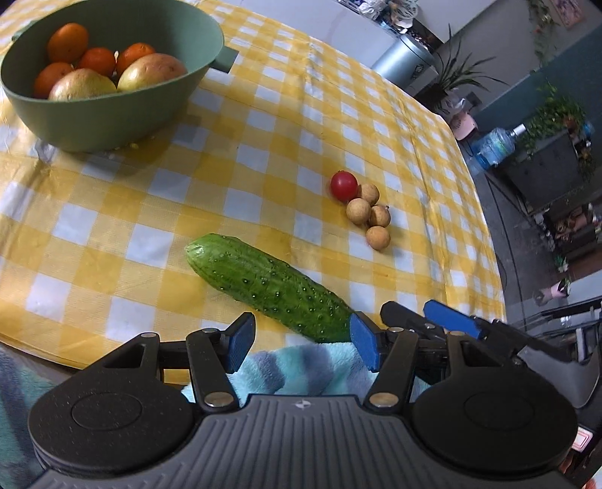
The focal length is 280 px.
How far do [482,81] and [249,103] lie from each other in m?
2.431

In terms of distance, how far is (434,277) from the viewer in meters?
0.325

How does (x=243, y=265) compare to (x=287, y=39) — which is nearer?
(x=243, y=265)

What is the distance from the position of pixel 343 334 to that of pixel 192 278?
11.5cm

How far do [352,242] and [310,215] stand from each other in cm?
5.1

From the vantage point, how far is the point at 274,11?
1.168 m

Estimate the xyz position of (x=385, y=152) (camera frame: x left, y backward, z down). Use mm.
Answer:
(-121, -380, -144)

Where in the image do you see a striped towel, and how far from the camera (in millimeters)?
(301,363), 173 millimeters

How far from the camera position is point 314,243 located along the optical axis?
9.93 inches

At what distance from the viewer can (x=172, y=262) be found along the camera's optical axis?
7.20 inches

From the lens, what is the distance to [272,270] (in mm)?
180

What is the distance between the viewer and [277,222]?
0.784 ft

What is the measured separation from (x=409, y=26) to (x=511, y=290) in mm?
1934

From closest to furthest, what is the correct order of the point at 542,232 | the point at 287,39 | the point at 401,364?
the point at 401,364
the point at 287,39
the point at 542,232

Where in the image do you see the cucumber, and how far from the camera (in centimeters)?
[271, 288], 17.8 centimeters

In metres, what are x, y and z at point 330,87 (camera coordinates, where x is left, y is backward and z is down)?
(-0.044, -0.382, -0.254)

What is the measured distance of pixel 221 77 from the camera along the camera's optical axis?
10.82 inches

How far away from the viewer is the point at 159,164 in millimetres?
202

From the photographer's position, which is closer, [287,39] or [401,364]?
[401,364]
